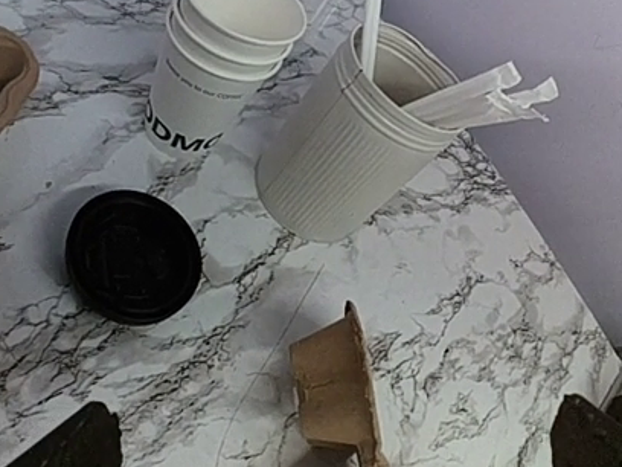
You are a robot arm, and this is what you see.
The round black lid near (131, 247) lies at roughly 13 inches from the camera.
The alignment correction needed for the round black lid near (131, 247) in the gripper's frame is 5 inches left and 4 inches down.
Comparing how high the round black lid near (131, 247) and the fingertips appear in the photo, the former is higher.
